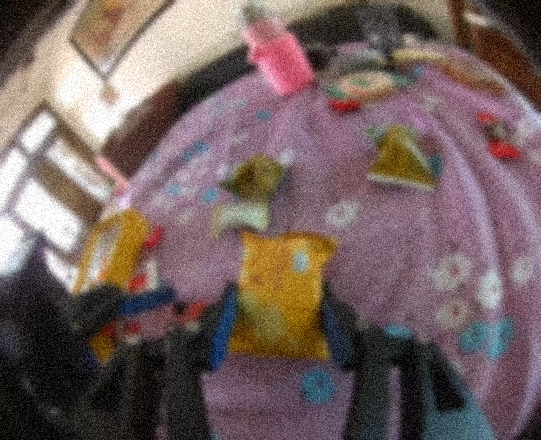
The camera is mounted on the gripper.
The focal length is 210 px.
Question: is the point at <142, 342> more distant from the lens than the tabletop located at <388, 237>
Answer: No.

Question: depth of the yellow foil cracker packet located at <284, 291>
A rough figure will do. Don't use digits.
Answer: Four inches.

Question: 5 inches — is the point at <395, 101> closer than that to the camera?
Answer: No.

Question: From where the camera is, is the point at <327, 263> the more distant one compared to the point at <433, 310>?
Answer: Yes.

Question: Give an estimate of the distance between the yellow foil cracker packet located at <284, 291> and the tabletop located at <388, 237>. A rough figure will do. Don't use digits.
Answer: Three inches.

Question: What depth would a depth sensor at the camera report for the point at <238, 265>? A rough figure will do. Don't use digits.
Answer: Six inches.

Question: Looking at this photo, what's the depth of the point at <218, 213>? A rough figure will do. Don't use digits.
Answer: Eight inches.

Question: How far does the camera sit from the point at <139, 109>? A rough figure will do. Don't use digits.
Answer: Forty-three inches.

